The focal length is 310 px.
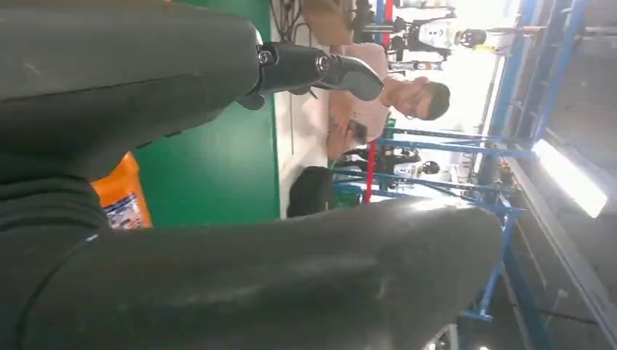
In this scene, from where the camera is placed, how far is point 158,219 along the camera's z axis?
0.476m

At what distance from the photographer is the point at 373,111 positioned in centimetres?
155.1
